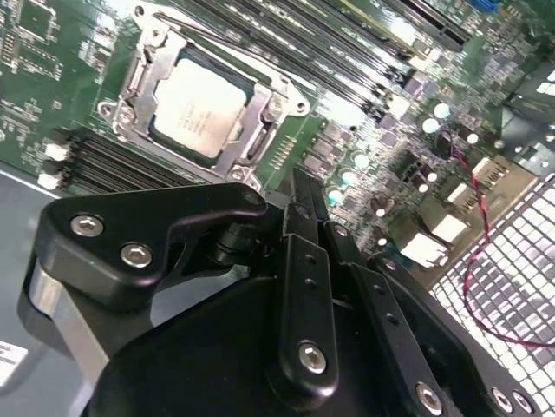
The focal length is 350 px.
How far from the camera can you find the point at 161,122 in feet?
0.622

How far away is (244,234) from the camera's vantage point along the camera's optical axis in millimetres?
109

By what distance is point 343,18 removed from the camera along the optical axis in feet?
0.557

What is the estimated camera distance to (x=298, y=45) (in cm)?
17.6

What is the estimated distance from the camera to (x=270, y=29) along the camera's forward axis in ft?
0.565

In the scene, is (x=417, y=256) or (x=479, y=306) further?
(x=417, y=256)

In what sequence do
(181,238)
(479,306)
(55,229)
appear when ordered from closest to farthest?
(55,229) < (181,238) < (479,306)

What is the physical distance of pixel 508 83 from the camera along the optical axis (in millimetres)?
184

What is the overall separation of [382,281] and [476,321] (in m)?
0.097

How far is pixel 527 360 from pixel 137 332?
153 mm

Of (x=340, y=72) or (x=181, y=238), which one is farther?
(x=340, y=72)

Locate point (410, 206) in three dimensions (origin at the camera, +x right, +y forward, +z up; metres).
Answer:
(0.086, 0.220, 0.000)

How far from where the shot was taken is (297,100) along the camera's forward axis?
0.189 m

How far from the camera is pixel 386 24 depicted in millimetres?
171

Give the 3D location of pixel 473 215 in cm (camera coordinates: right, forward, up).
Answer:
(11.4, 19.8, -0.5)

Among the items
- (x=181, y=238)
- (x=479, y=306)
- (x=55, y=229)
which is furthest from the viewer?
(x=479, y=306)

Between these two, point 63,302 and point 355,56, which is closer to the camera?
point 63,302

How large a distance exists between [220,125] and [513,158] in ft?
0.529

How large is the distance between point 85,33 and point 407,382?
0.207m

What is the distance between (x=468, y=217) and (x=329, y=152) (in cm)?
9.1

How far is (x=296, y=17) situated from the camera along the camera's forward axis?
17.0 cm

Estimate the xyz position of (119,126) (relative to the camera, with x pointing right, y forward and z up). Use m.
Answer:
(-0.090, 0.196, 0.045)

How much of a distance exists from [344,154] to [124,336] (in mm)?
165
